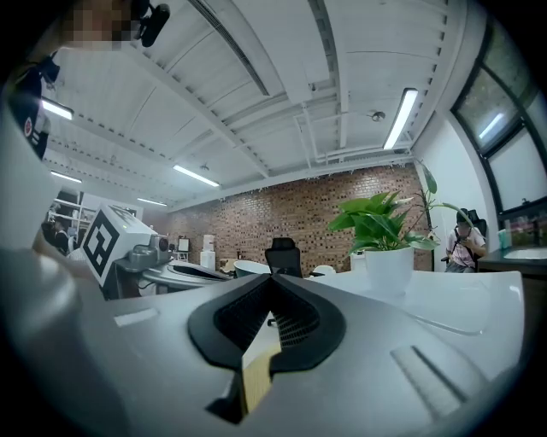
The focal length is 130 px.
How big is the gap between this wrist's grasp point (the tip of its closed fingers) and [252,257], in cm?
304.8

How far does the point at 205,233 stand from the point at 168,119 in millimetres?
3194

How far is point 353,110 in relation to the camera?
1.466m

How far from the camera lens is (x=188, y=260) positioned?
3.949 m

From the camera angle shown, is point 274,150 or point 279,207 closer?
point 274,150

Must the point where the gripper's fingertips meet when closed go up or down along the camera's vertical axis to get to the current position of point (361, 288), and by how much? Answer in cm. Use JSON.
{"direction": "down", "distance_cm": 11.0}

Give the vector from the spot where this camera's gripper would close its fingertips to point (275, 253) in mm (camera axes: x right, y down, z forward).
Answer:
(41, 459, 1536)

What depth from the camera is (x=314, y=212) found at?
258.2 centimetres

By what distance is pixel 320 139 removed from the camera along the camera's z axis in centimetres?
218.9

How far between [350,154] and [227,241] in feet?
11.532

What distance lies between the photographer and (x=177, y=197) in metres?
4.088

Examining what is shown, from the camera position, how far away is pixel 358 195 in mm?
2265

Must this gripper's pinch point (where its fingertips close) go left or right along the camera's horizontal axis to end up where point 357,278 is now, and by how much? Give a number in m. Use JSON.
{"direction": "right", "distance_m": 0.235}

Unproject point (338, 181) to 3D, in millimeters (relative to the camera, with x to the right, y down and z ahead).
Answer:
(1356, -680, 2493)

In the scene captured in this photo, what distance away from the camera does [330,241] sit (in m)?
2.341

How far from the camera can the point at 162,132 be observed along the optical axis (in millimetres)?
1656

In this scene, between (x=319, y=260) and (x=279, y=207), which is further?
(x=279, y=207)

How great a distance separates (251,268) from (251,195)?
1.802 m

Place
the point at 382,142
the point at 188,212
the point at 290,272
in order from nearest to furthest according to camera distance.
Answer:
the point at 290,272 → the point at 382,142 → the point at 188,212

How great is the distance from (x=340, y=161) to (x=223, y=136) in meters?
2.366

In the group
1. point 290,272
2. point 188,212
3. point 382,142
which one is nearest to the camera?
point 290,272

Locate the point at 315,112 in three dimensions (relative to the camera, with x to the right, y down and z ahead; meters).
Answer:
(0.651, -1.550, 1.618)

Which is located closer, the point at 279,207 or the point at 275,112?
the point at 275,112

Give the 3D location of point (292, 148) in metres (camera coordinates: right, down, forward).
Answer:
(0.402, -1.343, 2.453)

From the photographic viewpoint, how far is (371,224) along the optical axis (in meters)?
0.206

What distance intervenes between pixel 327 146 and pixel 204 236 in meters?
3.738

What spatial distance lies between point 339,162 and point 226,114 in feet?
7.755
